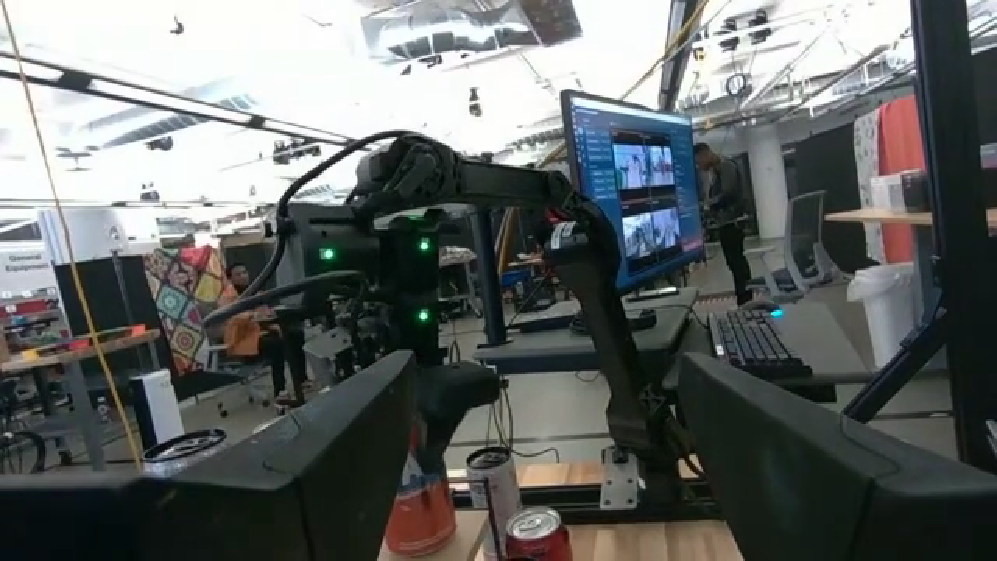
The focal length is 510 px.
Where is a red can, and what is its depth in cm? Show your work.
Location: (541, 536)
Edge pixels: (507, 533), (567, 533)
Size in pixels = 567 - 507 = 60 px
Real size ≈ 5.9 cm
Depth = focal length × real size / size in pixels = 510 × 5.9 / 60 = 50.1 cm
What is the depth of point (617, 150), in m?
1.106
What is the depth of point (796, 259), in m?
3.652
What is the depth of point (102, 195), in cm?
476.5
